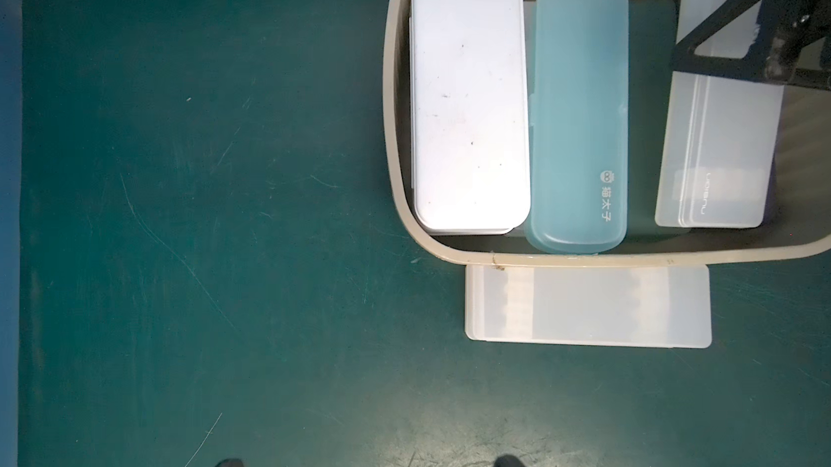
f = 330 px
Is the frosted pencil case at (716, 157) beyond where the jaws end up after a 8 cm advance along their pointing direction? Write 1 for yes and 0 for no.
1

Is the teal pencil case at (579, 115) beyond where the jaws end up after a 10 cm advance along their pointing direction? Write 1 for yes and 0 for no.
1

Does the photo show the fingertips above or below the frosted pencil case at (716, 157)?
below

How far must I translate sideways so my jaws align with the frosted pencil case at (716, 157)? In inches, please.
10.3 to the right

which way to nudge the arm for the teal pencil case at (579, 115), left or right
right

